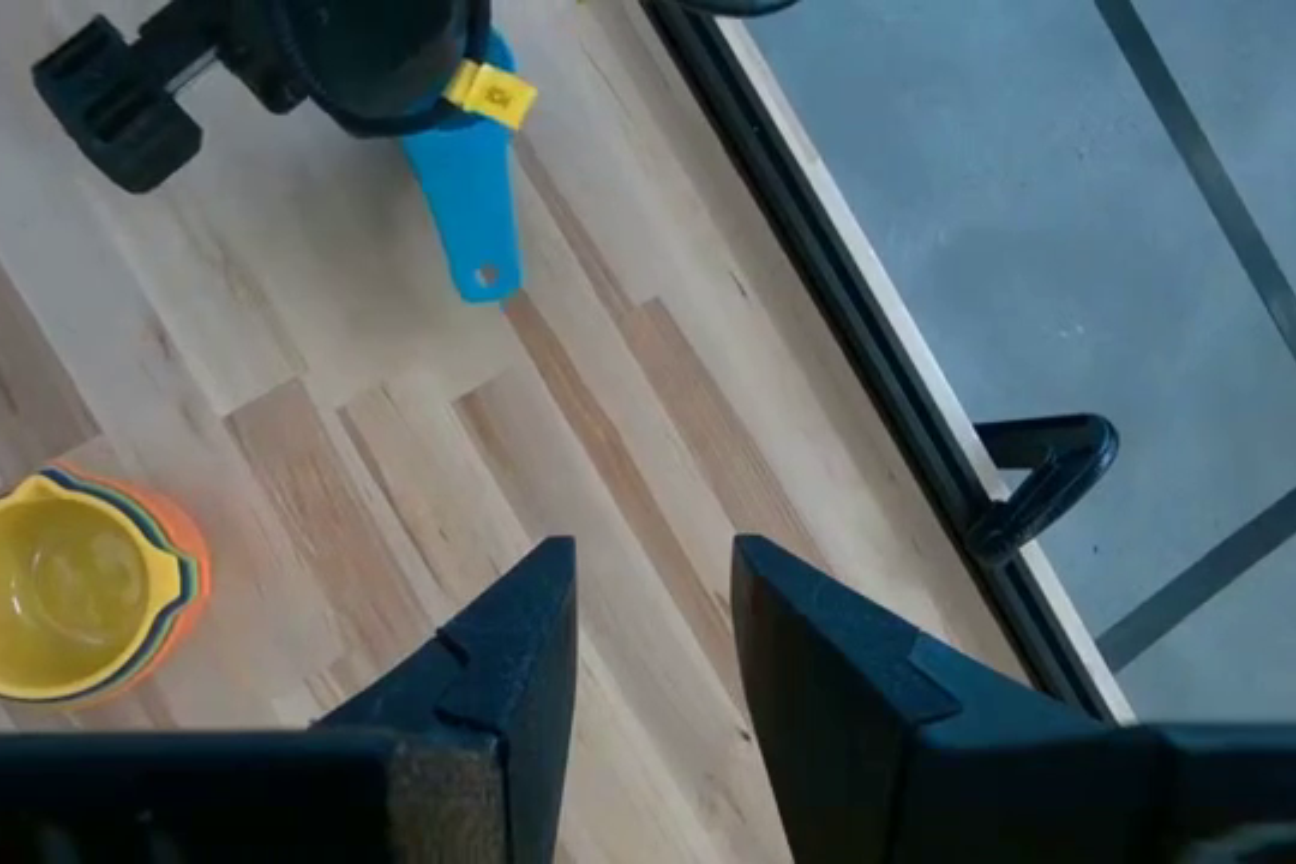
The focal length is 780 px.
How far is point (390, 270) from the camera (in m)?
0.362
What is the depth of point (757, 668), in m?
0.094
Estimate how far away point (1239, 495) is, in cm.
148.4
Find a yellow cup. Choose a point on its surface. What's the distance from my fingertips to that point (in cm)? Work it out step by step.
Where the fingertips would meet: pixel (665, 566), depth ~ 10.9 cm
Yellow cup: pixel (30, 603), depth ~ 29.6 cm
Forward = object depth - fingertip depth = 29.6 - 10.9 = 18.7 cm
Right of the fingertips ~ -22.7 cm
Down from the fingertips ~ 4.7 cm
Straight-line distance = sqrt(forward**2 + right**2 + down**2) = sqrt(18.7**2 + (-22.7)**2 + 4.7**2) = 29.8 cm
